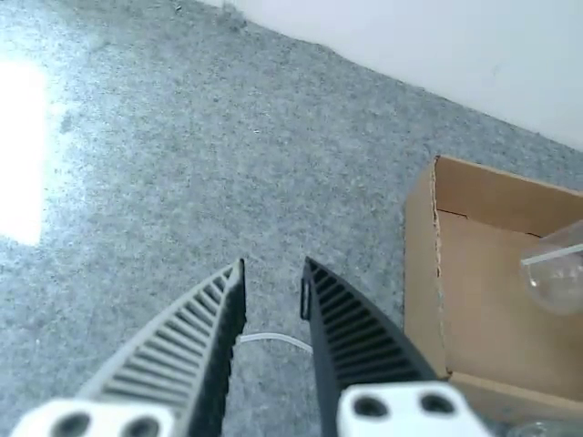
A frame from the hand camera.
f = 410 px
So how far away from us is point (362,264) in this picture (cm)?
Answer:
26.8
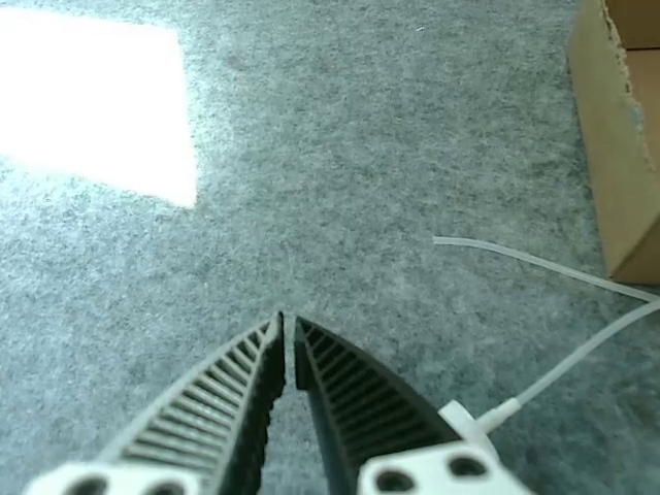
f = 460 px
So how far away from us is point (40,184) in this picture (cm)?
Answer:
23.2
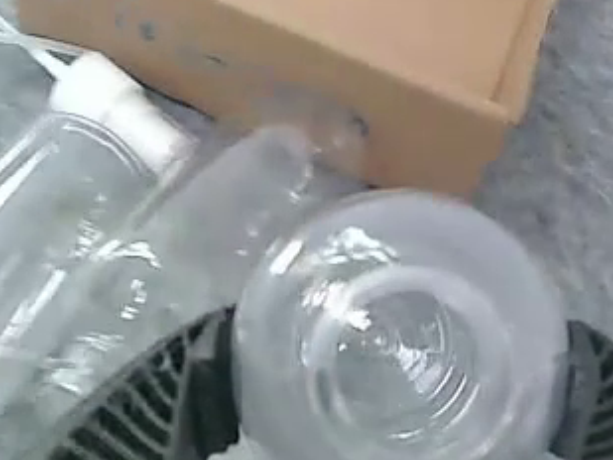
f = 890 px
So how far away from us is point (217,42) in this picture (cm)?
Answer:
26.1
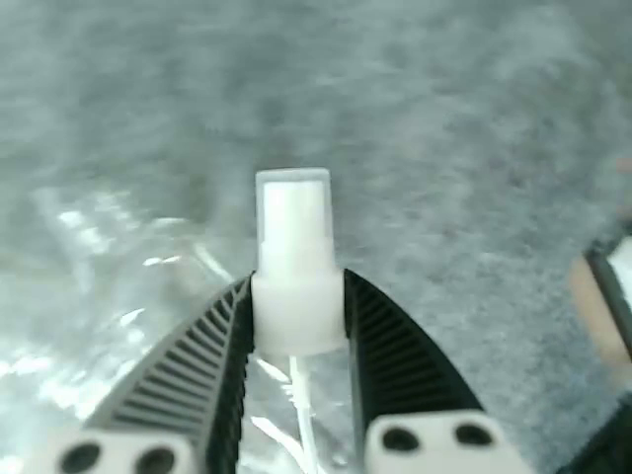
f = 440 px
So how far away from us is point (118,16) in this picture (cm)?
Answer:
12.1
